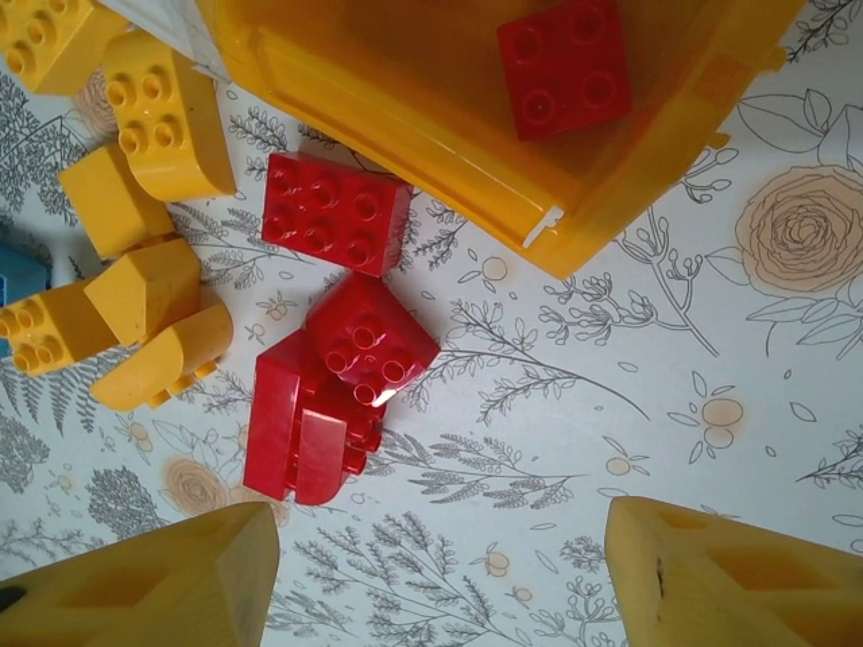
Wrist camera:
<question>Which is closer to the end-of-arm tool, the orange-yellow container at column 352, row 70 or the yellow lego at column 171, row 140?</question>
<answer>orange-yellow container</answer>
